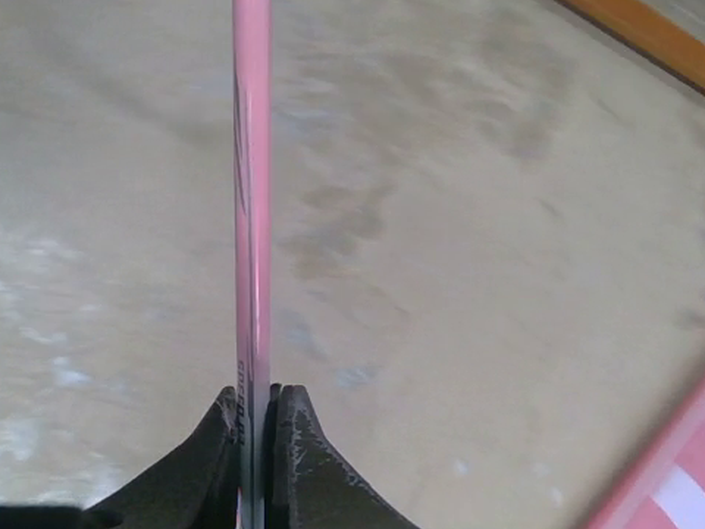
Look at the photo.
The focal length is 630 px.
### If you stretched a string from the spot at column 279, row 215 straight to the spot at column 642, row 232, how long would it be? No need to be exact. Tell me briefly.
I get 10 inches.

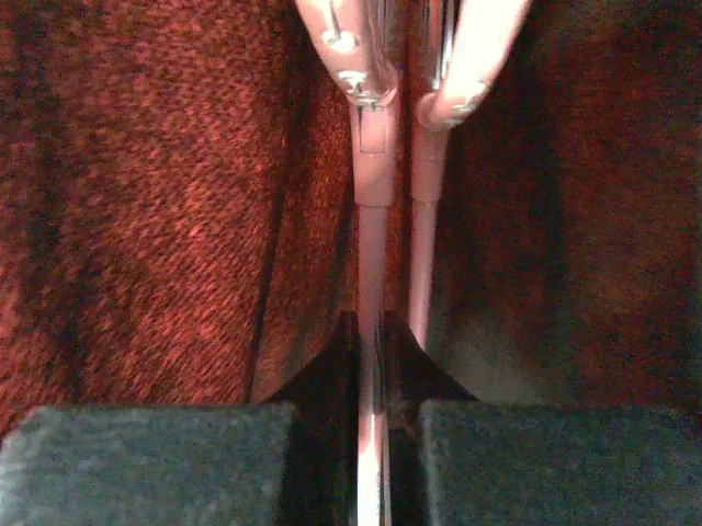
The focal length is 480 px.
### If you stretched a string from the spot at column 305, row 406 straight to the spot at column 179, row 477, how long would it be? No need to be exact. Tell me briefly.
I get 2 inches.

